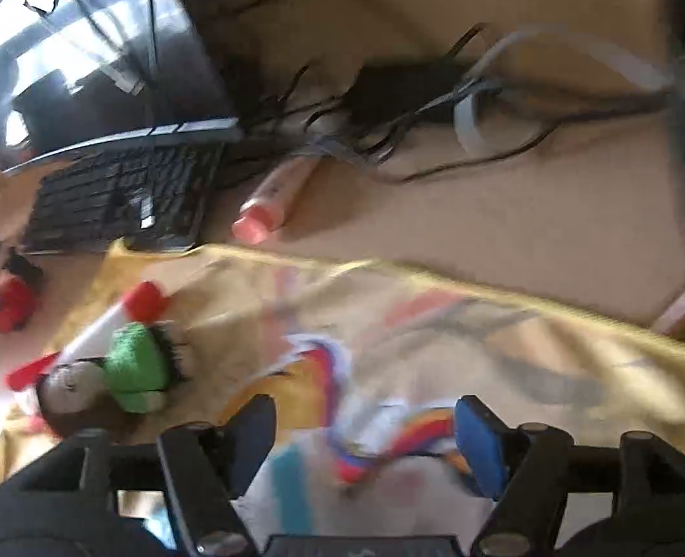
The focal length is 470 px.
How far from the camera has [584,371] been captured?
8.52 inches

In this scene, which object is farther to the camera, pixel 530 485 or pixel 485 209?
pixel 485 209

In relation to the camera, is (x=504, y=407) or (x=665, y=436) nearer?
(x=665, y=436)

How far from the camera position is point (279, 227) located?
38.8 centimetres

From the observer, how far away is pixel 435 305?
0.28 m

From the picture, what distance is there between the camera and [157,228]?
431 mm

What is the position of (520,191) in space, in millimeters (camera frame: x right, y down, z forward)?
(122, -60, 313)

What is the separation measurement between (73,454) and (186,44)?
29.4 centimetres

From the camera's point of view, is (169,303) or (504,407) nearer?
(504,407)

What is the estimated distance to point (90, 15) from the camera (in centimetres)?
31.7

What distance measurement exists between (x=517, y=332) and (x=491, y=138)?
0.578 feet

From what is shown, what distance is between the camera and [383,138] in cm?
40.2

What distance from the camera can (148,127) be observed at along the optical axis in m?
0.40

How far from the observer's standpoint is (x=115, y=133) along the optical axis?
437 millimetres

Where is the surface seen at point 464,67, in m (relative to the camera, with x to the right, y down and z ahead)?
(0.102, -0.179, 0.371)

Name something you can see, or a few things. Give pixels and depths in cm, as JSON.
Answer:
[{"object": "keyboard", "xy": [124, 198], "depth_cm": 48.3}, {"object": "toys", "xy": [136, 361], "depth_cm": 31.0}, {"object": "monitor", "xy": [65, 6], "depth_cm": 32.0}]

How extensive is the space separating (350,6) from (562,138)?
0.21m

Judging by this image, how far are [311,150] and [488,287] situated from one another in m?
0.23
